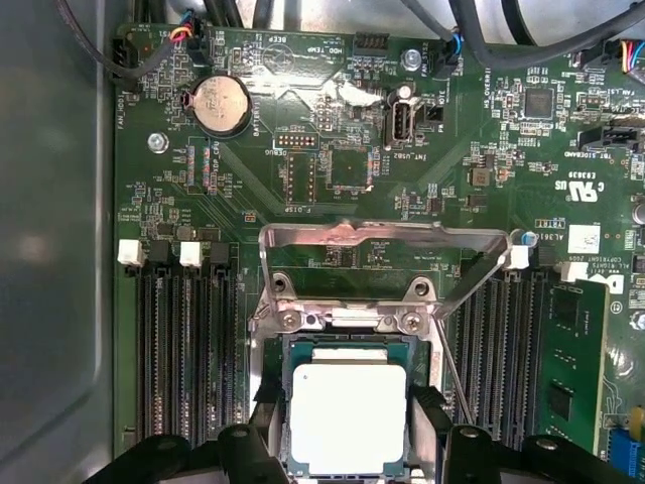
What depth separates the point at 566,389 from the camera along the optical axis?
0.142 meters

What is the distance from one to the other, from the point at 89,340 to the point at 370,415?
4.11 inches

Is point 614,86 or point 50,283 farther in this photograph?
point 614,86

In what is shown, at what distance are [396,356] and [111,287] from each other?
11.2 centimetres

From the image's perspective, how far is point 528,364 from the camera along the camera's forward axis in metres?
0.159

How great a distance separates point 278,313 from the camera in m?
0.152

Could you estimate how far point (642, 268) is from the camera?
162mm

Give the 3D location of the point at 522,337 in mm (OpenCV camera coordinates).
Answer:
(80, 36, 158)

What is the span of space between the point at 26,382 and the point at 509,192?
0.175m

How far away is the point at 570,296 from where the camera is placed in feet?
0.468

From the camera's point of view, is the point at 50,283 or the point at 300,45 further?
the point at 300,45

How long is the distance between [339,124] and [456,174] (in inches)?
1.97

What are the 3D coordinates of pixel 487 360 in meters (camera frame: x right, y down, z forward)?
(0.066, 0.045, 0.159)

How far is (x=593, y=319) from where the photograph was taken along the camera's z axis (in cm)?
13.2

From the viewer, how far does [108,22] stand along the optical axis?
0.467 feet

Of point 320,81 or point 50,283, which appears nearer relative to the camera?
point 50,283

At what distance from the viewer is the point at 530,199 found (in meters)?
0.159

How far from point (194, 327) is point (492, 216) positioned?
12.5cm

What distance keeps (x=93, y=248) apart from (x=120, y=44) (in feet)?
0.238

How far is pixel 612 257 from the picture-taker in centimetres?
16.2

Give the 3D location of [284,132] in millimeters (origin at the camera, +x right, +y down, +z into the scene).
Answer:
(-14, -44, 152)
